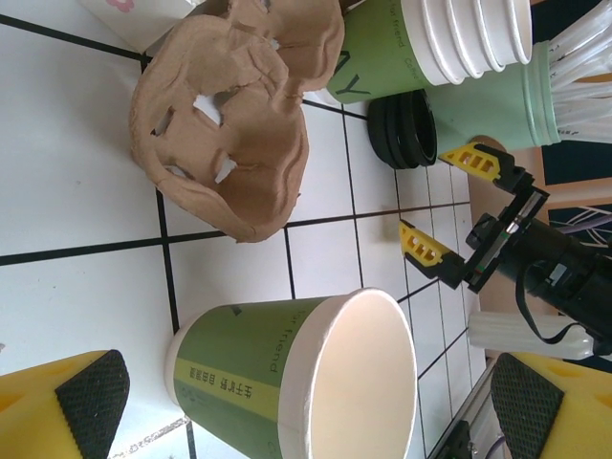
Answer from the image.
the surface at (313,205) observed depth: 31 cm
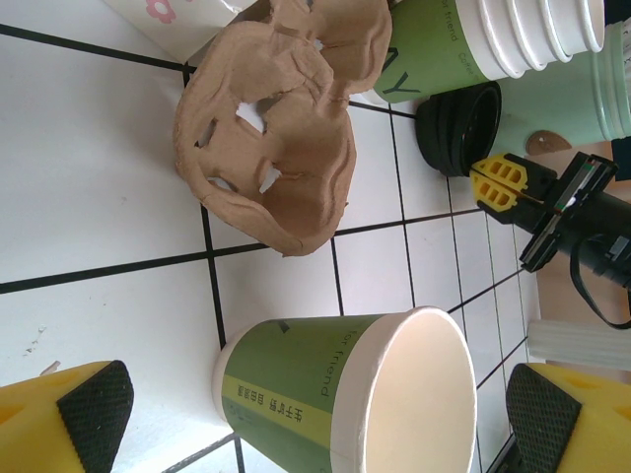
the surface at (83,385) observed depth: 8 cm
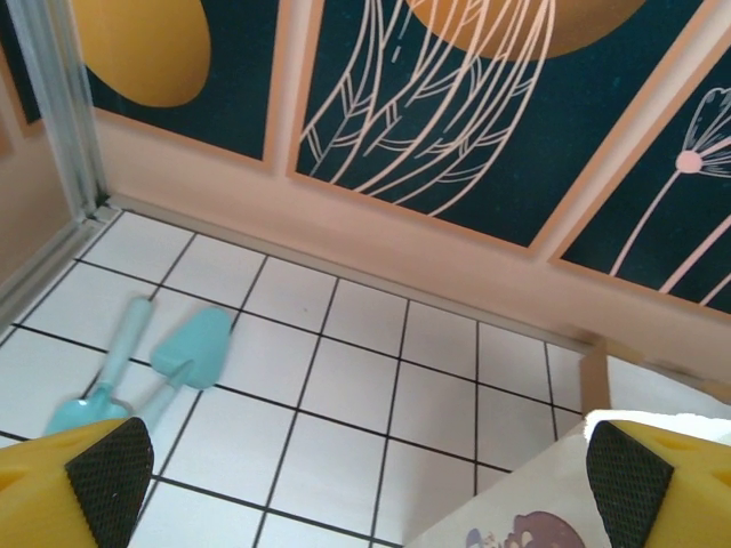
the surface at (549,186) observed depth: 51 cm
